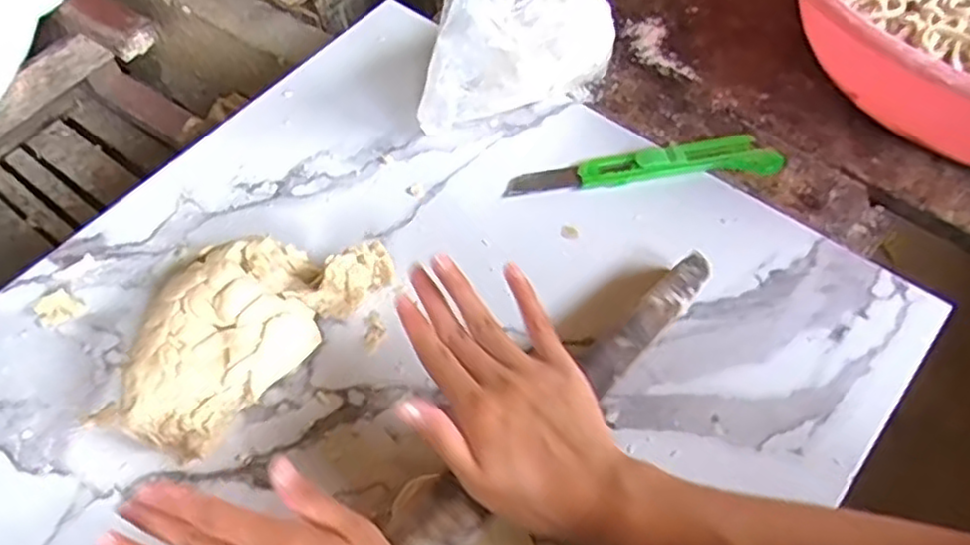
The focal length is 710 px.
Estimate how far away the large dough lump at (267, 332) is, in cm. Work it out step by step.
Edge pixels: (152, 446), (376, 240)
True size ≈ 18.7 cm
Apparent size = √((376 − 152)² + (446 − 240)²) = 304 px
Depth = focal length × true size ÷ apparent size = 710 × 18.7 ÷ 304 = 43.7 cm
